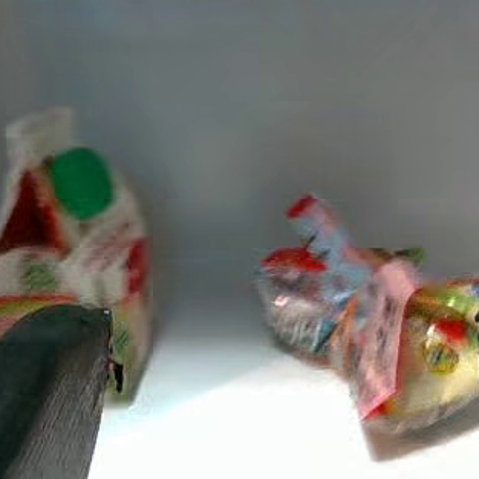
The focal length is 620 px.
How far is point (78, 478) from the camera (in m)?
0.084
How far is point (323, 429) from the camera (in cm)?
26.2
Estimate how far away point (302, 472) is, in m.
0.243
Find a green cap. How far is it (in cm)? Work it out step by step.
Pixel: (78, 172)
Opposite edges: (66, 150), (97, 213)
Apparent span = √((97 − 66)² + (213 − 150)²) = 70 px
Real span ≈ 3.0 cm
Depth = focal length × real span / apparent span = 620 × 3.0 / 70 = 26.6 cm
